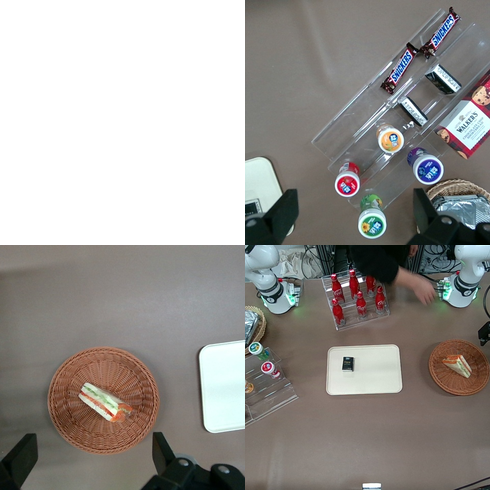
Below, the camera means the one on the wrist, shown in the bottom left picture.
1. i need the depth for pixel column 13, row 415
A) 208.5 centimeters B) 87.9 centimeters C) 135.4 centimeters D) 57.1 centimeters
D) 57.1 centimeters
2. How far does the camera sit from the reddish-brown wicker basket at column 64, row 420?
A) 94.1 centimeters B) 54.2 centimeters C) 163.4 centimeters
B) 54.2 centimeters
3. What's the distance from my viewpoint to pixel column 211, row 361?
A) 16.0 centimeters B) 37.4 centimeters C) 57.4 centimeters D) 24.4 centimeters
C) 57.4 centimeters
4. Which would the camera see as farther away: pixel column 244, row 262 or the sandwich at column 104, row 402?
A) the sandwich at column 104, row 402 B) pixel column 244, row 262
B) pixel column 244, row 262
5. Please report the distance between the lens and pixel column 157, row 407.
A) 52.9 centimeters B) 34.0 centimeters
A) 52.9 centimeters
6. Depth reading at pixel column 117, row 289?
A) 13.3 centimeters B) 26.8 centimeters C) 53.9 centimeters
C) 53.9 centimeters
